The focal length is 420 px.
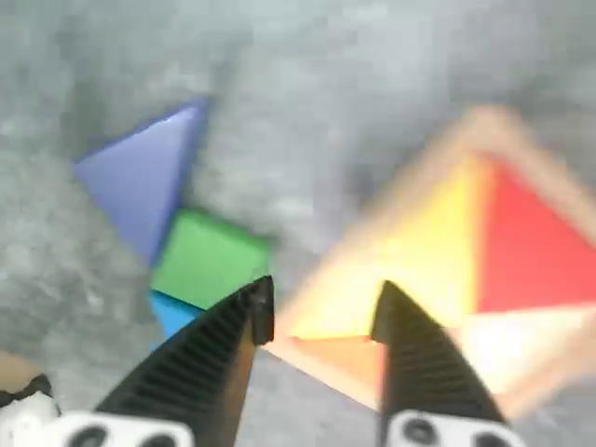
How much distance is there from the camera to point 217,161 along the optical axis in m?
0.166

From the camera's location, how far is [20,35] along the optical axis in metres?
0.154

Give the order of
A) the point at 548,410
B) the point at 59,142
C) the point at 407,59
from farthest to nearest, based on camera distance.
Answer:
the point at 548,410 → the point at 59,142 → the point at 407,59

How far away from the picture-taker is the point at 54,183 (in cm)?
17.6

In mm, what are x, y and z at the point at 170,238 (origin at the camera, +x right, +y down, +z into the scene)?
(-50, 8, 173)

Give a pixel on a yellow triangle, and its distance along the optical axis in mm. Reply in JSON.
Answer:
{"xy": [410, 265], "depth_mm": 171}

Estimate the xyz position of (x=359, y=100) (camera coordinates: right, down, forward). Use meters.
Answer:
(0.024, -0.043, 0.151)

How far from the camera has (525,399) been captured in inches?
7.89

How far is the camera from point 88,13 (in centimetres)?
14.8

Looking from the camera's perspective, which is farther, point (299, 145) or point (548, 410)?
point (548, 410)

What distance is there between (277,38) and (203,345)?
105 mm

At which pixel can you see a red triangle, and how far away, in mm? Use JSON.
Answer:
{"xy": [531, 242], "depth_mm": 161}

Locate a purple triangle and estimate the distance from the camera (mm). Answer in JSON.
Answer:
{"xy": [150, 171], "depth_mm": 163}

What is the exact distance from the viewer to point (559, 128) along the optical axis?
5.93 inches

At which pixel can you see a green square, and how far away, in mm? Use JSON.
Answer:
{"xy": [209, 265], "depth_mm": 172}

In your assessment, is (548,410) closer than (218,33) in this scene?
No

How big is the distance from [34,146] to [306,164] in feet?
0.358

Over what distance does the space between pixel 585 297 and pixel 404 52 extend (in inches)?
4.79

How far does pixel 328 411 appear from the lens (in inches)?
8.29

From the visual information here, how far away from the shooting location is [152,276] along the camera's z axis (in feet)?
0.624

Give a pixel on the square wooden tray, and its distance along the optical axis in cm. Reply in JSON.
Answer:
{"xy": [484, 130], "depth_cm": 14.9}

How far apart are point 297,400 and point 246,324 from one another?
4.87 inches
